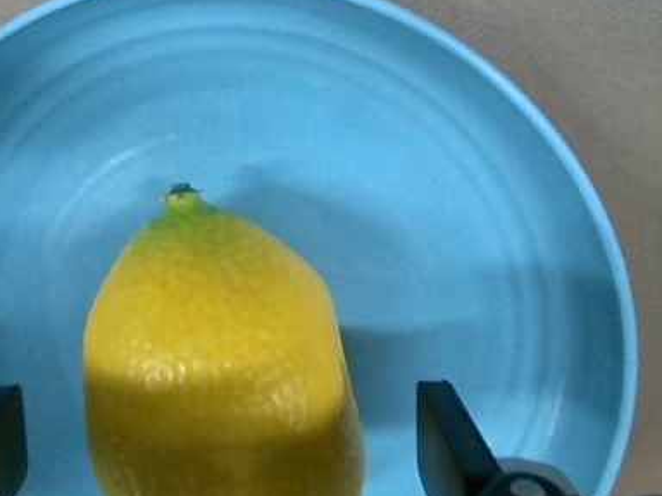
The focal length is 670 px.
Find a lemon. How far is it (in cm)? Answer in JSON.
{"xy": [223, 379], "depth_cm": 12.8}
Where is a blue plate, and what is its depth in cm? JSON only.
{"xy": [230, 78], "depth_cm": 16.7}
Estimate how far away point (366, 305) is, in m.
0.18
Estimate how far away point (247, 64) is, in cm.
16.5
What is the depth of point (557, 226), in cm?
15.7
